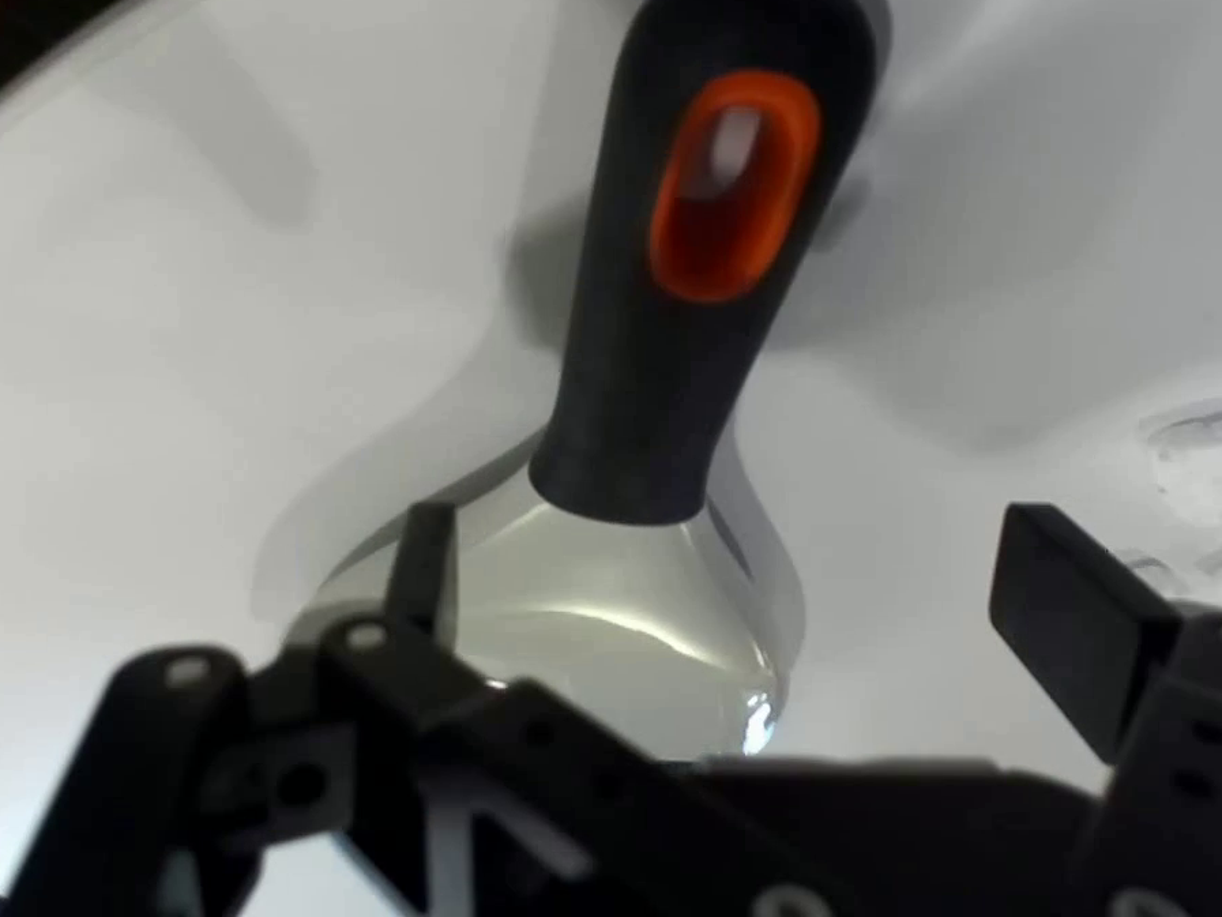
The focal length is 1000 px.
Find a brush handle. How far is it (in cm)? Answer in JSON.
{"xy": [760, 26], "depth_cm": 15.0}
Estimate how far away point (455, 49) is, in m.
0.171
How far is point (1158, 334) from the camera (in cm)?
20.4
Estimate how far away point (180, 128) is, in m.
0.187
